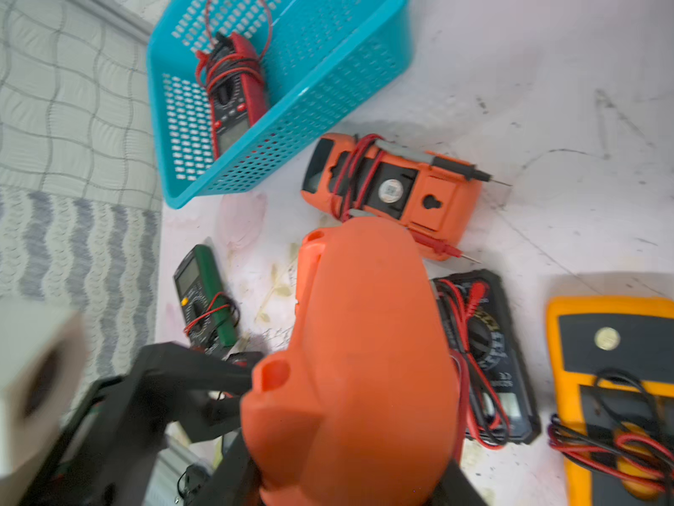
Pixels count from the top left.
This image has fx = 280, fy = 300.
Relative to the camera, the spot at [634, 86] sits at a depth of 8.0 in.
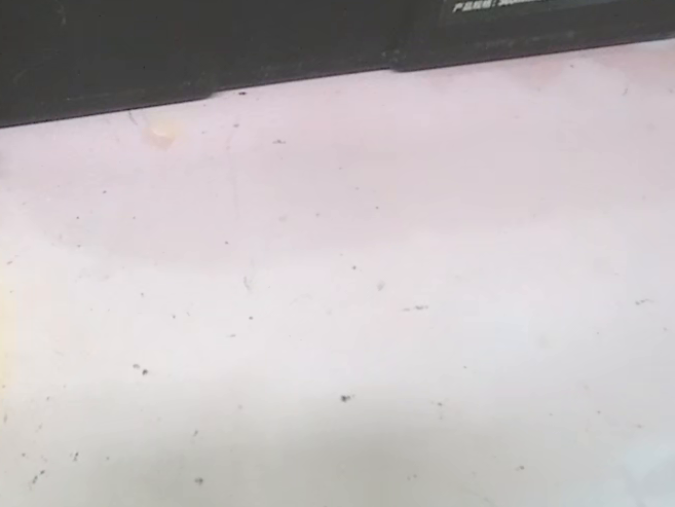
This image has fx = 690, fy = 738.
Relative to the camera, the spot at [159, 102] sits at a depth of 9.6 in.
